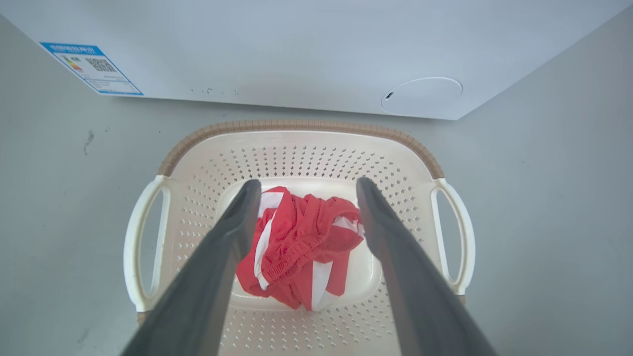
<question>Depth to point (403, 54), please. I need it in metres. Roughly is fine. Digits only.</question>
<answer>0.28</answer>
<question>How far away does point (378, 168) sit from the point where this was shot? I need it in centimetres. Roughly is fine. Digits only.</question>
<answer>33</answer>
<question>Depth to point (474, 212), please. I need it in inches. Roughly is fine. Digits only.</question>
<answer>17</answer>
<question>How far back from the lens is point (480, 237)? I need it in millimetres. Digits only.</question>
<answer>422</answer>
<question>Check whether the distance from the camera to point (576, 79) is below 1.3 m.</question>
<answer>yes</answer>
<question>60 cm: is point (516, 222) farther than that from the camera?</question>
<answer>no</answer>
